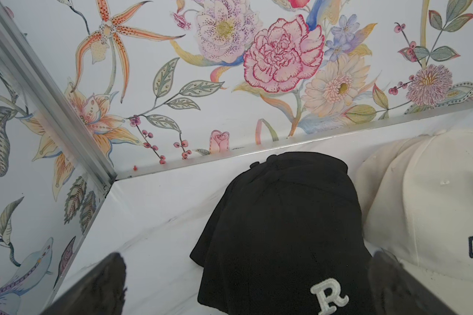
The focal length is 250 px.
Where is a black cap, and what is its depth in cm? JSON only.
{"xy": [280, 245], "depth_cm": 22.7}
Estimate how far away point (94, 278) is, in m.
0.080
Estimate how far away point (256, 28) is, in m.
0.443
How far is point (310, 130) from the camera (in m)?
0.548
